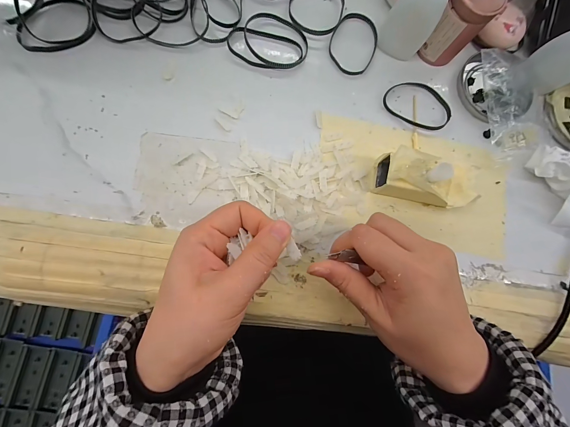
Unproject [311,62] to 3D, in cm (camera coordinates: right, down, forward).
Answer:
(2.7, -15.1, 26.8)

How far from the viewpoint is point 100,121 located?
242 millimetres

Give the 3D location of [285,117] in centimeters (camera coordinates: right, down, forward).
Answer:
(0.1, -9.3, 26.0)

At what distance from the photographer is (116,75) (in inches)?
9.82

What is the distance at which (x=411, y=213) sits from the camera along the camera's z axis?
259 millimetres

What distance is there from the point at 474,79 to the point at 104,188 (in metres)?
0.381

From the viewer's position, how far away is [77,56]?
248mm

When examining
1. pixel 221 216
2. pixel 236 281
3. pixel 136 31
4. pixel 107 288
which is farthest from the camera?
pixel 136 31

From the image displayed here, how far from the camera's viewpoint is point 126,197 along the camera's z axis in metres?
0.234

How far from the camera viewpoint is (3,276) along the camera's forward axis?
0.705 feet

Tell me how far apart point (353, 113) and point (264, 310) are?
206 mm

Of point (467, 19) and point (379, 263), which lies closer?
point (379, 263)

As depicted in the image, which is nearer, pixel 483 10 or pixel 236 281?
pixel 236 281

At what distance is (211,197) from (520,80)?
341mm

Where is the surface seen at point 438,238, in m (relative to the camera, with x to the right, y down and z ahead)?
(0.148, 0.024, 0.257)

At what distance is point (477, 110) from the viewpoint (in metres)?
0.276

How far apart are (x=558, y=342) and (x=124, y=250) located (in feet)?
1.318

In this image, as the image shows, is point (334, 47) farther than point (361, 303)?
Yes

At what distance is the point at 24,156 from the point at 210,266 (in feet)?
0.662

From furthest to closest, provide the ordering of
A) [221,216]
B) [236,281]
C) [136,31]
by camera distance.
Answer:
[136,31]
[221,216]
[236,281]

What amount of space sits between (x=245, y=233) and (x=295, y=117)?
13.7 centimetres

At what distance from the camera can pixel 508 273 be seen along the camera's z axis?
25.9cm

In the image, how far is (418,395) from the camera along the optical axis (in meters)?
0.200
